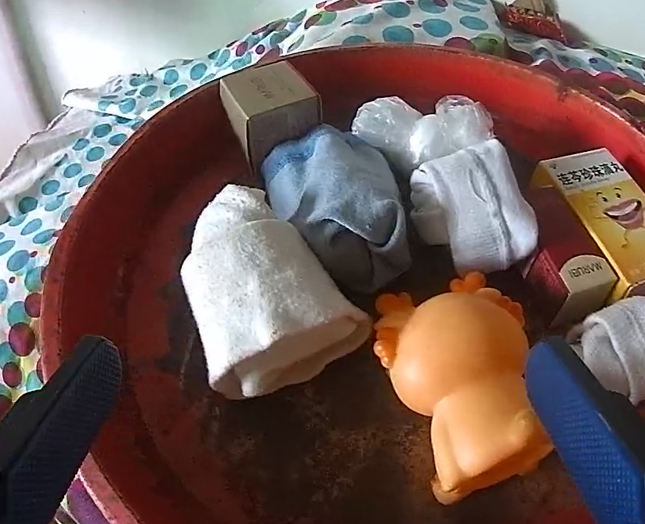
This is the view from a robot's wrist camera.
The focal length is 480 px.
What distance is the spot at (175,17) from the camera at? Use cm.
53.2 cm.
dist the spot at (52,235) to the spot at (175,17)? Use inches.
12.9 in.
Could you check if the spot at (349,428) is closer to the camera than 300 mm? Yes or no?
Yes.
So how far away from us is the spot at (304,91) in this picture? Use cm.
24.2 cm.
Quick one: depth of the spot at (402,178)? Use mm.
236 mm.
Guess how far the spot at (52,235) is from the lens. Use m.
0.377 m.
